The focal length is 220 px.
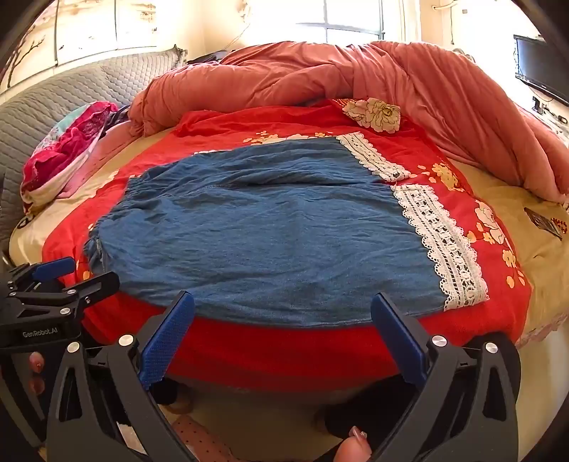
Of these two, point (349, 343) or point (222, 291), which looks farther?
point (222, 291)

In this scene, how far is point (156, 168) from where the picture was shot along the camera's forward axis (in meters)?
0.38

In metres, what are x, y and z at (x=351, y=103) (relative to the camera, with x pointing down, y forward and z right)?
(-0.354, 0.496, 0.187)

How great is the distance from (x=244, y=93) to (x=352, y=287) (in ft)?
2.21

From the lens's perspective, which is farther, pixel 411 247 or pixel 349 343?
pixel 411 247

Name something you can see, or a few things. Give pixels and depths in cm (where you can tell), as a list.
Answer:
- bed [544,248]
- blue denim pants [256,231]: 23.0 cm
- red floral sheet [248,351]: 16.4 cm
- salmon-pink quilt [284,74]: 57.8 cm

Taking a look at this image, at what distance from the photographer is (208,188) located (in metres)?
0.29

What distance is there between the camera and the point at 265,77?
574 millimetres

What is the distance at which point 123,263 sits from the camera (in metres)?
0.19

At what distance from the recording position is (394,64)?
1.465 ft

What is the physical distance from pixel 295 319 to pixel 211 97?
0.74m

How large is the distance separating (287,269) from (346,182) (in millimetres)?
176

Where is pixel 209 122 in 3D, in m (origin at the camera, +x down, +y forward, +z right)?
(-0.347, 0.590, -0.227)

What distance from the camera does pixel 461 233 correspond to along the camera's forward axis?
7.68 inches

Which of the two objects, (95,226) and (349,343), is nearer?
(349,343)

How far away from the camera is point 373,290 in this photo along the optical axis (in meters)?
0.17

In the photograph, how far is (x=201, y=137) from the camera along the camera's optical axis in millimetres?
562

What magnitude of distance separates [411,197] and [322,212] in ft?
0.45
